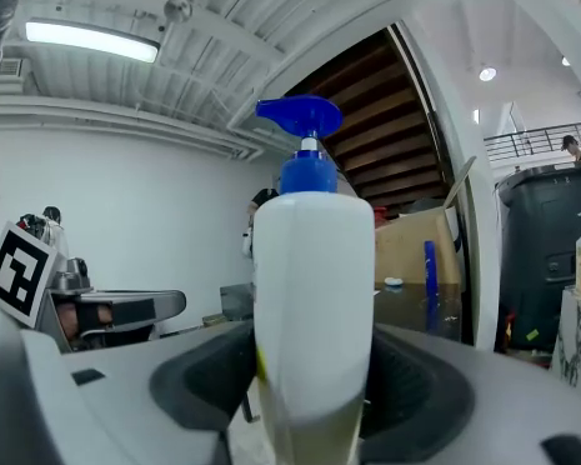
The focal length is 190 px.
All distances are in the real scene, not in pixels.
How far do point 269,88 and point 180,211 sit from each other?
187.6 cm

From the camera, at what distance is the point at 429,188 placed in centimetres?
232.4

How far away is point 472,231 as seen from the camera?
76.5 centimetres

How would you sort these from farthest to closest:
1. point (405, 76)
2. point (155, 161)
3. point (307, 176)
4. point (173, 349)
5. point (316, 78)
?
point (155, 161) > point (316, 78) > point (405, 76) > point (307, 176) > point (173, 349)

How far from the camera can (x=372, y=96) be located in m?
1.646

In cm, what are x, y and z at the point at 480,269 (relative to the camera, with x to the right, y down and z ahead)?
(89.6, 18.1, 64.1)

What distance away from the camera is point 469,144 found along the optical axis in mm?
659

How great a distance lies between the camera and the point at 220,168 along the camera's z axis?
9.210 ft

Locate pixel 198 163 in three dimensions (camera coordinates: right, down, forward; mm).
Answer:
(-1379, -1017, 2586)

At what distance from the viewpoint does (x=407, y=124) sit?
167.0 centimetres

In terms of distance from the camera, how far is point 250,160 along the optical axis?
3.055 m

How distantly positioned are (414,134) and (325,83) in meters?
1.188

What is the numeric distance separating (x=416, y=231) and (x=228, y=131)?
2693mm

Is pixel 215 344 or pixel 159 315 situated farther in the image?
pixel 159 315

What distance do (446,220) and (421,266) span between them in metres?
0.230

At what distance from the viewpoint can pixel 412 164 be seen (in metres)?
2.086

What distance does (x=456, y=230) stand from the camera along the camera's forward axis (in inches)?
49.79

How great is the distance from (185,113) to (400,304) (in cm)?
305.7

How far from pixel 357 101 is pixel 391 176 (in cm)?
122.2

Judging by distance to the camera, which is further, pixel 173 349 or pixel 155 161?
pixel 155 161

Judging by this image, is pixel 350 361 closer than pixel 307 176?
Yes

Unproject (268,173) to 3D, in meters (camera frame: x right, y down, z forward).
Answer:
(-0.421, -1.089, 3.382)

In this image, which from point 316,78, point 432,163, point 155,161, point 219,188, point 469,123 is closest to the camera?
point 469,123
